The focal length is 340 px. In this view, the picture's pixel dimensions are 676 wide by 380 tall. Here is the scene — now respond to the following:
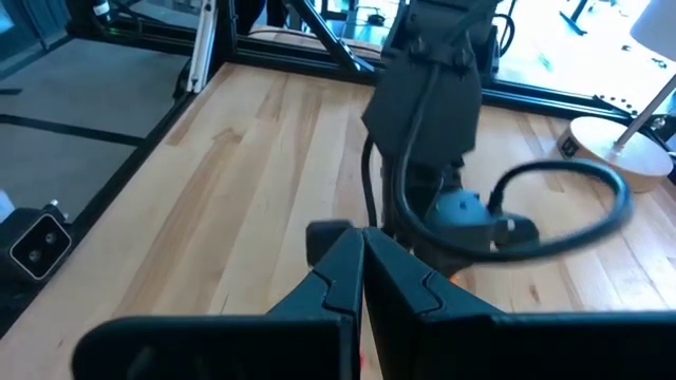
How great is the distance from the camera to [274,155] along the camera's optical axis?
446mm

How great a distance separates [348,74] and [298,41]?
0.146 m

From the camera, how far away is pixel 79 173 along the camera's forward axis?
1496 mm

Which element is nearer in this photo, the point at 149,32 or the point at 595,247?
the point at 595,247

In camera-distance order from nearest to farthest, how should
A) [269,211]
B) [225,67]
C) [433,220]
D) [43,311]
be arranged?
[433,220] → [43,311] → [269,211] → [225,67]

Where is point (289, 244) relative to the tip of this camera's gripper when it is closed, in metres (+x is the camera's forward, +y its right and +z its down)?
(0.241, -0.058, 0.038)

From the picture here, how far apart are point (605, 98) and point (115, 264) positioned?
0.804 meters

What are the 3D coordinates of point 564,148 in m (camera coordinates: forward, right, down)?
(0.520, 0.348, -0.062)

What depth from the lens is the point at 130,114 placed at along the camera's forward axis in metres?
1.842

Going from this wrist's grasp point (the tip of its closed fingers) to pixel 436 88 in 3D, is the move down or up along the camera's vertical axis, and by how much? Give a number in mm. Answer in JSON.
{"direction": "up", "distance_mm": 73}

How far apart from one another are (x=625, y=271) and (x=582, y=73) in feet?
9.866

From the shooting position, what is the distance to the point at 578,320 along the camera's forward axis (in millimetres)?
36

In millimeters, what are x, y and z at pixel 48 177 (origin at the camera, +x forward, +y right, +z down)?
(1456, -1236, -46)

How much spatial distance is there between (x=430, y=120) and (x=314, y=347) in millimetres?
167

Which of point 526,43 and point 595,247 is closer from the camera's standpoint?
point 595,247

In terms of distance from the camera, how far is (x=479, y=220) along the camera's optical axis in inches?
8.39

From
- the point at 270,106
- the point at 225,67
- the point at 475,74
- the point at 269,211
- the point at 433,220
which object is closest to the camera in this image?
the point at 475,74

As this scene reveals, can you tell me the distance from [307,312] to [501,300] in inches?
13.08

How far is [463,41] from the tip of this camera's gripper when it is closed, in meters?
0.140

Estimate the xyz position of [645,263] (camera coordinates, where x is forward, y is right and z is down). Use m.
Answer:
(0.388, 0.354, 0.085)

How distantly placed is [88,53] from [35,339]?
8.785 ft

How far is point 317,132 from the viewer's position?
491 millimetres

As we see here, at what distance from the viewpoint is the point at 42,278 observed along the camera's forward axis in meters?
0.284

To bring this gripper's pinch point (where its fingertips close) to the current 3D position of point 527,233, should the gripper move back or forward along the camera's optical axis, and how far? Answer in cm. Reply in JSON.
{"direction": "forward", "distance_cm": 15.6}

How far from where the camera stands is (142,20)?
63.2 cm

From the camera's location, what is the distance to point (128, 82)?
2.065 meters
